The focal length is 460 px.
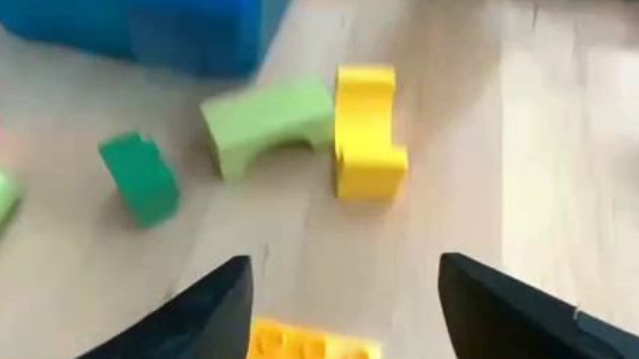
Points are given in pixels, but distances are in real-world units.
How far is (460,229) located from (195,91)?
16.3 cm

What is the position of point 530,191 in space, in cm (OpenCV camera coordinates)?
(10.8, 0.6, 23.7)

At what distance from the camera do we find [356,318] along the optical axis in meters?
0.20

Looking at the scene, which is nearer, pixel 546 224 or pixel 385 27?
pixel 546 224

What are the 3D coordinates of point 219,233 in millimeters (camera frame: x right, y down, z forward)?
(-47, 26, 214)

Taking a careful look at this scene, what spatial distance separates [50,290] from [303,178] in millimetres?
127

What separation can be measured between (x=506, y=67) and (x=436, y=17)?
0.06 meters

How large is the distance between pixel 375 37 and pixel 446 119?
2.99 inches

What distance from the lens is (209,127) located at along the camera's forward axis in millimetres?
211

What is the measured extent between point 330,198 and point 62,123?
15.1 cm

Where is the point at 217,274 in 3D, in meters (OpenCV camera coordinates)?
(-0.020, 0.019, 0.089)

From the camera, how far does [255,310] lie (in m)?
0.19

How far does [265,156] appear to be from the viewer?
24.0 cm

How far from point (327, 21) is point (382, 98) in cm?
9.6

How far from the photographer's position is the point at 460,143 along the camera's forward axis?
25.3 centimetres

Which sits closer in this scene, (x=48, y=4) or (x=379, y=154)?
(x=379, y=154)

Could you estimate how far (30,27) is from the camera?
265 mm

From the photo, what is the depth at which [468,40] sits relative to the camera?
301mm

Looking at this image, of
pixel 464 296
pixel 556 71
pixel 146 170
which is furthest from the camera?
pixel 556 71

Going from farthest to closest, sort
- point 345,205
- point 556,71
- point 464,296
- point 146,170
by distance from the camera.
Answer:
point 556,71 → point 345,205 → point 146,170 → point 464,296

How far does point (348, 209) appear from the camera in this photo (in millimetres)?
225

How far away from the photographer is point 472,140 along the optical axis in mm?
254

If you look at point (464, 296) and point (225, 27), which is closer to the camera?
point (464, 296)
